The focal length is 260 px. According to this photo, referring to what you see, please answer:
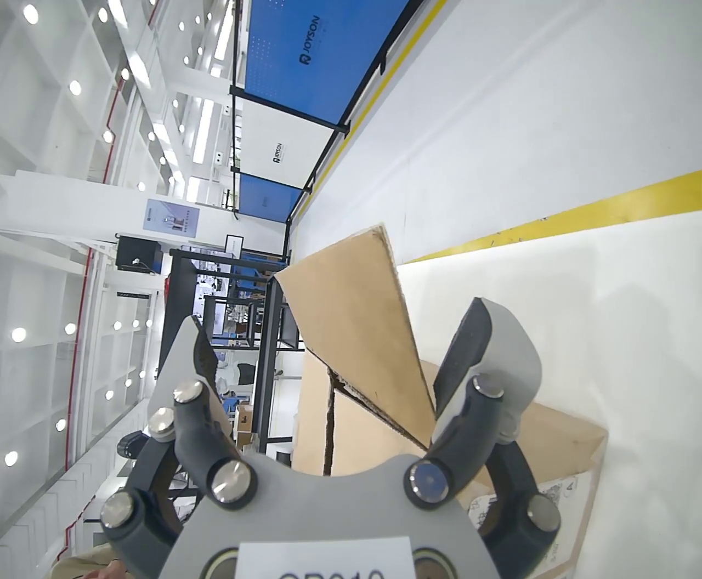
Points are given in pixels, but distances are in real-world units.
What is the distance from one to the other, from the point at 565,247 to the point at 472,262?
0.342ft

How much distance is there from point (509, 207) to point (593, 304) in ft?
2.552

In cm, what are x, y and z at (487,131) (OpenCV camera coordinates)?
(54.0, -59.1, 94.6)

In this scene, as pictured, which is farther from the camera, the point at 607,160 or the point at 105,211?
the point at 105,211

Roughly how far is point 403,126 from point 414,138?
180mm

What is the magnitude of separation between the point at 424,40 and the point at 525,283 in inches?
72.58

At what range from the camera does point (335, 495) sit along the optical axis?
2.16 inches

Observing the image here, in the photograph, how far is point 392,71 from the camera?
168.5cm

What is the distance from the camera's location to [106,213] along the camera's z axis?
9.966 feet

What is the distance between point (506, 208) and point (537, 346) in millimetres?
778

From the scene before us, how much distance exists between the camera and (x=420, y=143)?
1334mm

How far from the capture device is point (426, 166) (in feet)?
4.149

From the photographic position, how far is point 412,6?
1.436 m

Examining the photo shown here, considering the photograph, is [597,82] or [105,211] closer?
[597,82]

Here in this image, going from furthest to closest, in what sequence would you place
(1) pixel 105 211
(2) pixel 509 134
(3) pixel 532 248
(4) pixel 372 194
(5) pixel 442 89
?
(1) pixel 105 211, (4) pixel 372 194, (5) pixel 442 89, (2) pixel 509 134, (3) pixel 532 248

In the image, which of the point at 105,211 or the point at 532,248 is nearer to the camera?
the point at 532,248

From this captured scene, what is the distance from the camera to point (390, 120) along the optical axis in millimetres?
1656

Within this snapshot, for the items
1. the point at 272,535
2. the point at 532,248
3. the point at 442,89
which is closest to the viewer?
the point at 272,535

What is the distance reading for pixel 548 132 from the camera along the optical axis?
0.734m

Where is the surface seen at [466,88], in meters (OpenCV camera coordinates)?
(0.533, -0.863, 1.073)

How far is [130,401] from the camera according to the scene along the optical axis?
4.935 metres

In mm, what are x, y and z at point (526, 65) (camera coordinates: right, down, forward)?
(625, -765, 819)

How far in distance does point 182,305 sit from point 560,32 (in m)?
1.559
